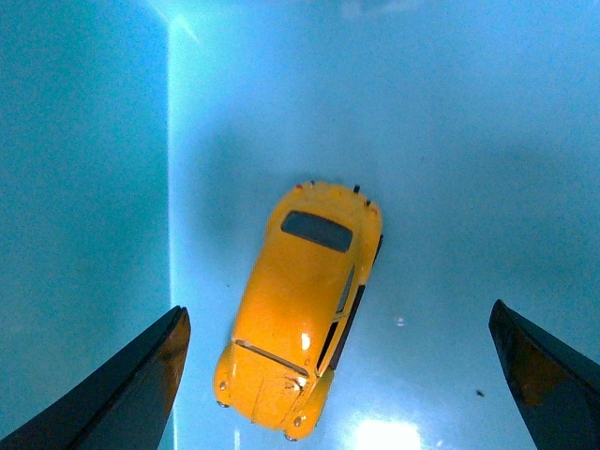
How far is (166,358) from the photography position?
8.5 centimetres

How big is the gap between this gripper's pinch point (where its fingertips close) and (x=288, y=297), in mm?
34

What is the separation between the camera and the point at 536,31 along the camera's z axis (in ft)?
0.526

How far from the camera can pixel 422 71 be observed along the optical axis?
0.169 meters

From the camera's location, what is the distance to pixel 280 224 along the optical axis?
5.60 inches

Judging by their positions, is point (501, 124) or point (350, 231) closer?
point (350, 231)

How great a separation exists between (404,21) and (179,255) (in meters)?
0.157

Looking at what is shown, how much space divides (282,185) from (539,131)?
0.116m

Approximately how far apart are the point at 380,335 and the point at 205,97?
0.481ft

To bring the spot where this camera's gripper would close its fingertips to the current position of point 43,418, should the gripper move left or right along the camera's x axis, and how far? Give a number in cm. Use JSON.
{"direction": "left", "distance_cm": 5.2}

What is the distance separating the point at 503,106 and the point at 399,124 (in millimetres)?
45

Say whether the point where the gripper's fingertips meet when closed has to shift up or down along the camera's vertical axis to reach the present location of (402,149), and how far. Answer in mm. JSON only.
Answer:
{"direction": "up", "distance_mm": 58}

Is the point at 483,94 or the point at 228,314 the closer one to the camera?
the point at 483,94

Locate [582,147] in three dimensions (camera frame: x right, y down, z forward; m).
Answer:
(0.119, -0.035, 0.155)

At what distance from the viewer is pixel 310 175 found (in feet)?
0.588

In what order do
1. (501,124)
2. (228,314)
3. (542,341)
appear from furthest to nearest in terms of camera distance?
(228,314)
(501,124)
(542,341)

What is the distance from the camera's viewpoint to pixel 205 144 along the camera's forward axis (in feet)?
0.635

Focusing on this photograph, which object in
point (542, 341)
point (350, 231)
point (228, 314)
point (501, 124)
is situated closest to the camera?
point (542, 341)

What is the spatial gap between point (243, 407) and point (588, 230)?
0.157 meters

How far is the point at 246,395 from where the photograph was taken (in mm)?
141

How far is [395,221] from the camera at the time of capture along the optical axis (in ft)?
0.554

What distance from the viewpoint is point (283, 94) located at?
0.607 feet

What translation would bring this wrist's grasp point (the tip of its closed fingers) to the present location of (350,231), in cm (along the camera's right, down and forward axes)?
(1.0, -2.1, 3.8)

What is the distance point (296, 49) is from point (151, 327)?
152 millimetres

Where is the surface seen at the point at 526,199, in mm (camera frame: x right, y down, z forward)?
(97, -13, 159)

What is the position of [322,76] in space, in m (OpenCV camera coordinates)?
(0.011, -0.075, 0.181)

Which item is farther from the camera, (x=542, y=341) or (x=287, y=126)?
(x=287, y=126)
